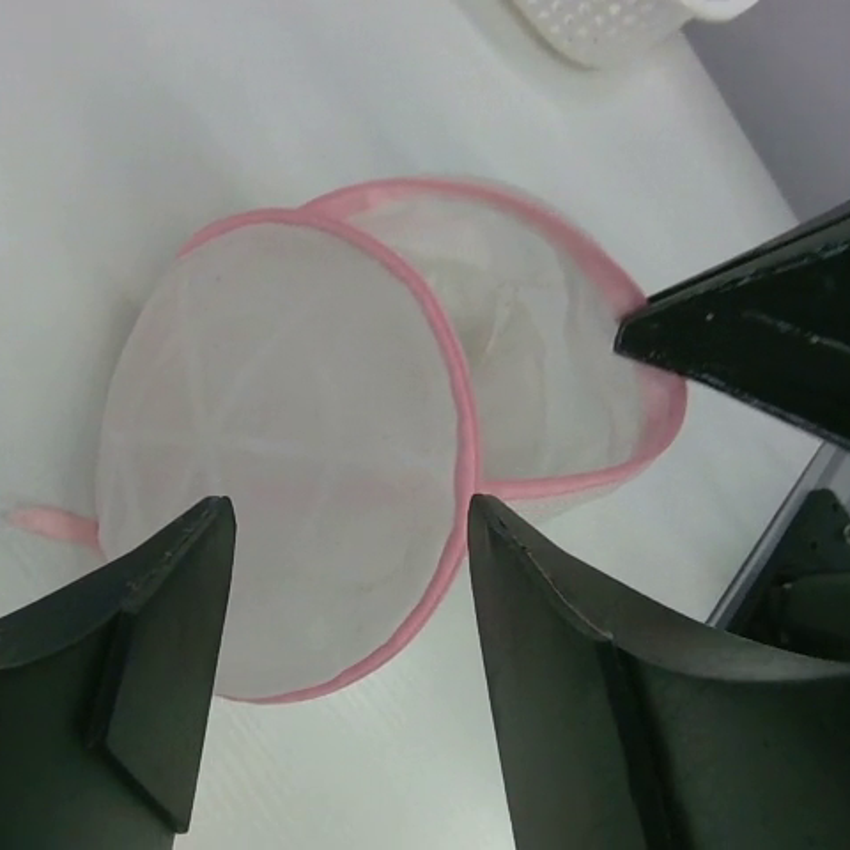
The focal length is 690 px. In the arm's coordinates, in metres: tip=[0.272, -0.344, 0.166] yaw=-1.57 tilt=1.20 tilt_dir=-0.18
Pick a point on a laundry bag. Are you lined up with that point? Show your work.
Laundry bag: pixel (372, 355)
Spot straight below the gripper: (265, 544)
Gap right in the image ≈ 0.020 m
Gap up in the image ≈ 0.051 m
Image right, in the arm's axes = (cos(yaw), sin(yaw)) = (cos(-1.57), sin(-1.57)) = (0.001, -1.000)
Image up, in the arm's axes = (-sin(yaw), cos(yaw)) = (1.000, 0.001)
Move = gap right × image right + gap up × image up = 0.020 × (0.001, -1.000) + 0.051 × (1.000, 0.001) = (0.051, -0.020) m
Target = tip + move = (0.272, -0.344) + (0.051, -0.020) = (0.323, -0.364) m
Length of the move = √(0.051² + (-0.020)²) = 0.055 m
Lined up (within 0.02 m)? 0.055 ≥ 0.02, so no
